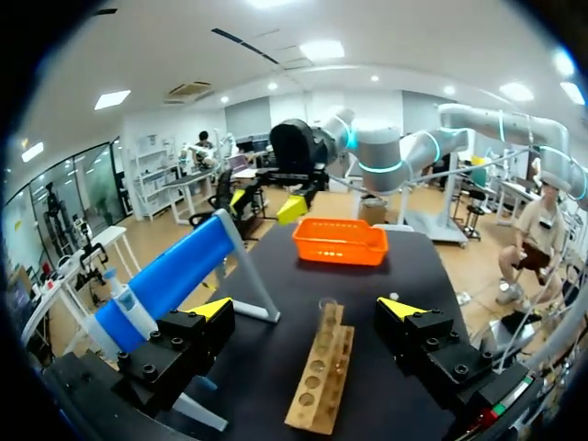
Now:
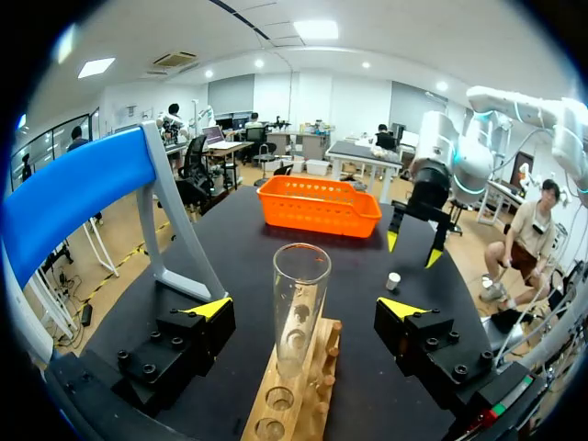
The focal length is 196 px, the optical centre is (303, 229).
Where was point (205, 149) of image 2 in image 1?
[232, 179]
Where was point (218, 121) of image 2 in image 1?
[238, 145]
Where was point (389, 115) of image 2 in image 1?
[402, 122]
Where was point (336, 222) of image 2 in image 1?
[353, 255]
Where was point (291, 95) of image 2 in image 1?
[306, 112]
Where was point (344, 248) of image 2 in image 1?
[360, 274]
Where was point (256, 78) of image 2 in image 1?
[271, 100]
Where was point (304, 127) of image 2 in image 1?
hidden
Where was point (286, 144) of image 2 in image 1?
hidden
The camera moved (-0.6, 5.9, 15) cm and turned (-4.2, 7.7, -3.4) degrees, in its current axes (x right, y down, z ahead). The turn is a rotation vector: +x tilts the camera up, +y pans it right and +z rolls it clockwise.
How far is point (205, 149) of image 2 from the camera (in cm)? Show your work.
Same point in image 1: (232, 179)
Lens distortion: too large to triangulate
Depth by eye ≈ 173.4 cm
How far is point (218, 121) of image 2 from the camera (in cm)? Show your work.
Same point in image 1: (238, 145)
Lens distortion: too large to triangulate
Depth by eye ≈ 486.4 cm
